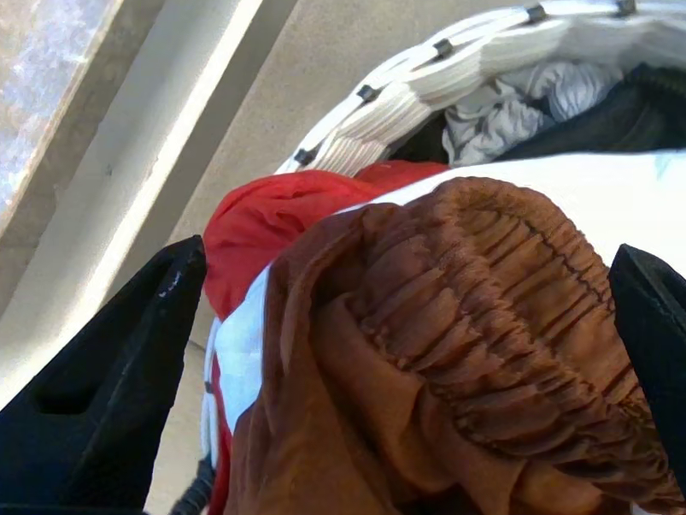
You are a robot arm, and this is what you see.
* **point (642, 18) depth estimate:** 260 mm
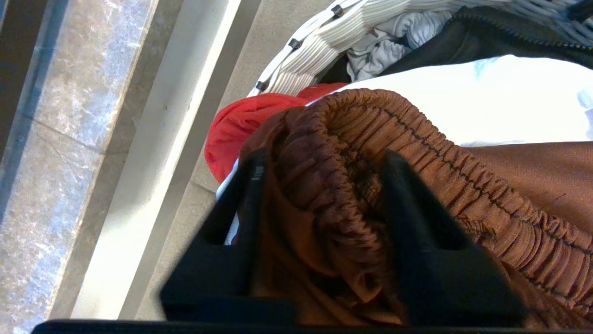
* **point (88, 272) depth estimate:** 398 mm
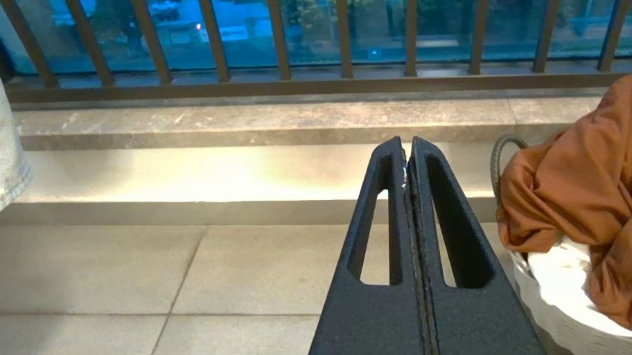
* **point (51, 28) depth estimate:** 971 mm
